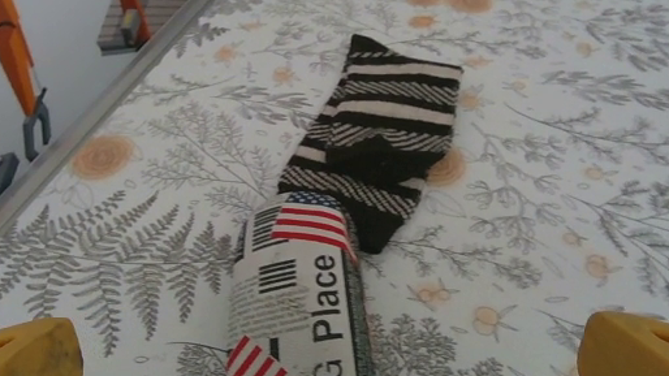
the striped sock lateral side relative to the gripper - right
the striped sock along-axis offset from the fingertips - 0.23 metres
